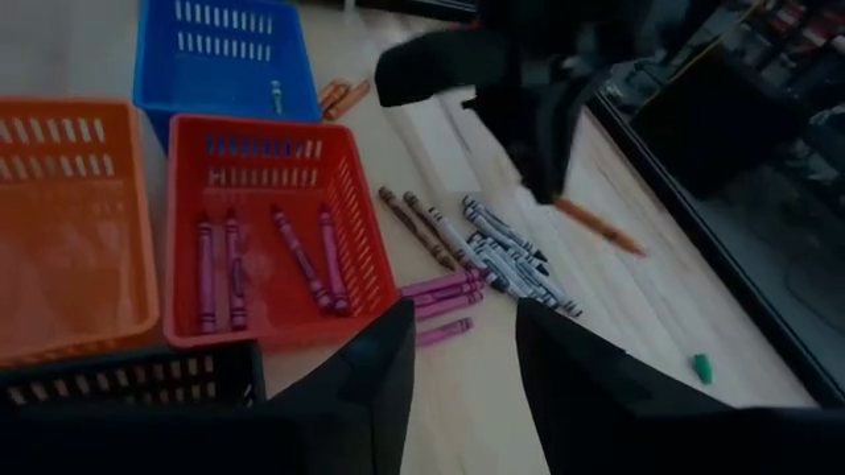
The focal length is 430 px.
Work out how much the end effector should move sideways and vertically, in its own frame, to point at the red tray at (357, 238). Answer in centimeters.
The gripper should go 5.7 cm left and 4.1 cm down.
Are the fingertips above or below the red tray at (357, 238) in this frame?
The fingertips appear below the red tray at (357, 238) in the frame.
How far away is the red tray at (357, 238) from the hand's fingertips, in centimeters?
That's about 17.9 cm.
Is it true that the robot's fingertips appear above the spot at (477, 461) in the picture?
Yes.
